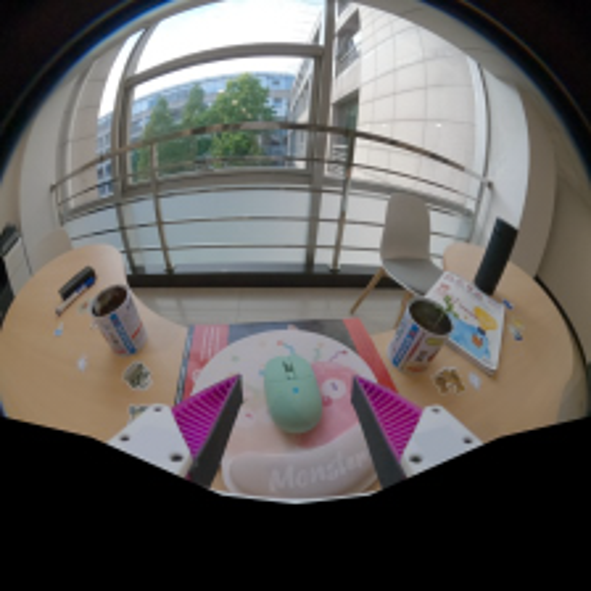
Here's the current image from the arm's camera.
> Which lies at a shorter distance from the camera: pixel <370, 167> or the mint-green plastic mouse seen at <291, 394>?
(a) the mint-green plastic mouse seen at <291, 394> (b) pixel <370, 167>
(a) the mint-green plastic mouse seen at <291, 394>
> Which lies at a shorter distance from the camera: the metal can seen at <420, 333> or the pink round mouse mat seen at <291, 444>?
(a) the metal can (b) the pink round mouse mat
(b) the pink round mouse mat
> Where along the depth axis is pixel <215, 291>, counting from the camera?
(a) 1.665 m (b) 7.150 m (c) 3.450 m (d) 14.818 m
(a) 1.665 m
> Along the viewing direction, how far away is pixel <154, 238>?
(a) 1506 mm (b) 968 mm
(a) 1506 mm
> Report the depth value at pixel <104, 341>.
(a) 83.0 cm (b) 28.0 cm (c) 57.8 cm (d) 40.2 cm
(b) 28.0 cm
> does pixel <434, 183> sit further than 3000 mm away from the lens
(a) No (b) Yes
(a) No
